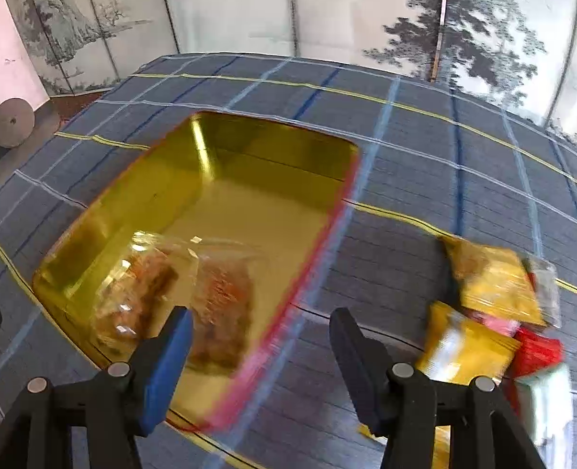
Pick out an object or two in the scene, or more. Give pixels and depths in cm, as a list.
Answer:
- gold tin (218, 170): 29.4 cm

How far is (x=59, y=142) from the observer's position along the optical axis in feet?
1.24

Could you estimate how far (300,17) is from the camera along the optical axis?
2.641 ft

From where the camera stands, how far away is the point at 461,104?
15.33 inches

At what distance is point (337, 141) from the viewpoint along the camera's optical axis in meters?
0.24

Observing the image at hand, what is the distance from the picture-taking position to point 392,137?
0.32 metres

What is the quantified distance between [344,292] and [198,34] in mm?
1164

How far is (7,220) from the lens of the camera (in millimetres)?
267

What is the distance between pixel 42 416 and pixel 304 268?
13.9 cm

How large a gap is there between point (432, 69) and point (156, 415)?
1028mm

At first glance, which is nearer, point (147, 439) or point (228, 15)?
point (147, 439)

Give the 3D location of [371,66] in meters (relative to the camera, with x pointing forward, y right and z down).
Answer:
(0.852, 0.294, -0.563)

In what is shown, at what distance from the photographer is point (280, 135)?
26.1cm

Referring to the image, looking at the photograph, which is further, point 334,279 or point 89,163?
point 89,163

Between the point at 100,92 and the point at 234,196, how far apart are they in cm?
169.2

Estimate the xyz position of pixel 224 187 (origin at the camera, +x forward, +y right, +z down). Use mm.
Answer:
(279, -61, -46)

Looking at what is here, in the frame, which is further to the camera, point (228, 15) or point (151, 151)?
point (228, 15)

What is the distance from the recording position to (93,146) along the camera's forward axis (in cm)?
34.9
